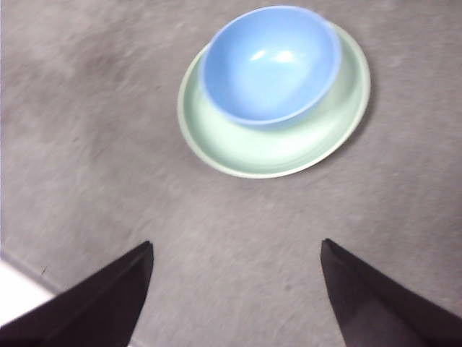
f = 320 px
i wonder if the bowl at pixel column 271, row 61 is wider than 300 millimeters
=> no
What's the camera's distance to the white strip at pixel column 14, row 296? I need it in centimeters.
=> 35
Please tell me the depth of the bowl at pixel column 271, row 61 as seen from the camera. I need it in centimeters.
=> 39
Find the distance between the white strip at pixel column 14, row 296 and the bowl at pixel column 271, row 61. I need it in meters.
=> 0.39
